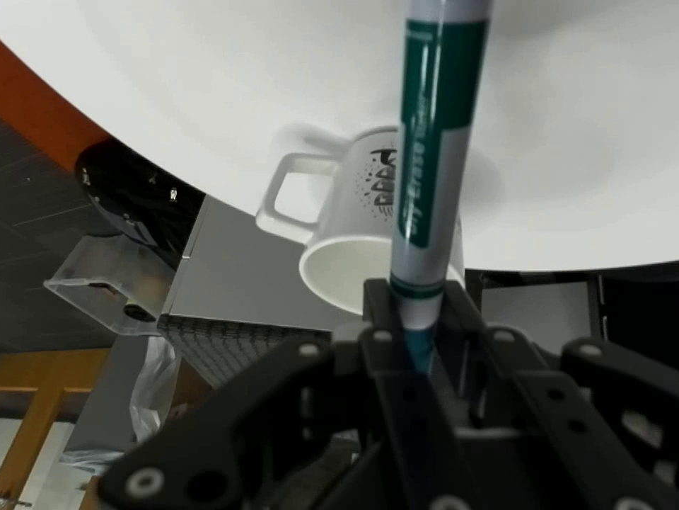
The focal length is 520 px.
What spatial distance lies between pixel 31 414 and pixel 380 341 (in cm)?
420.8

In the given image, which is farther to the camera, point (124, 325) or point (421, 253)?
point (124, 325)

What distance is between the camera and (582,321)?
166.2 cm

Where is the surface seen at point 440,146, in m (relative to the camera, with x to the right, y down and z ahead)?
(0.023, -0.025, 0.119)

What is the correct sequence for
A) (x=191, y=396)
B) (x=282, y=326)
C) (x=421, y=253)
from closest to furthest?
(x=421, y=253)
(x=282, y=326)
(x=191, y=396)

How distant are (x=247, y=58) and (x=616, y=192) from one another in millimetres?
233

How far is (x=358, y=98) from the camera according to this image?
0.965 feet

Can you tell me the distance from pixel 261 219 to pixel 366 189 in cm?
5.9

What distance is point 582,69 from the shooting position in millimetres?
256

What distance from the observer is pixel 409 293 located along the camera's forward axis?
0.496ft

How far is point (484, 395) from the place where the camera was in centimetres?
13.0

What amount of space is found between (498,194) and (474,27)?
0.826ft

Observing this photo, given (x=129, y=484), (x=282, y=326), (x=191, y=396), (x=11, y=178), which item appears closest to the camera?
(x=129, y=484)

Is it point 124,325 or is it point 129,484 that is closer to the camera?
point 129,484

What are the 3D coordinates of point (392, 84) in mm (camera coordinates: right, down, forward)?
(28, -92, 282)

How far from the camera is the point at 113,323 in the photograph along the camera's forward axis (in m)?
2.183

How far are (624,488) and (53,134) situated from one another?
185.1cm

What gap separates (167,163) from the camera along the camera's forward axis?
1.239 feet

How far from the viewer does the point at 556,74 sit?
26.1 cm

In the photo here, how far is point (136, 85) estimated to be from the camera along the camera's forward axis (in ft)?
1.038

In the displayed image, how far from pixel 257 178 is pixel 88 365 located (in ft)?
11.999

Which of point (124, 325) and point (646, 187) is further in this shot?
point (124, 325)

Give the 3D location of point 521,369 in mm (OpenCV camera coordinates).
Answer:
(39, 24, 112)
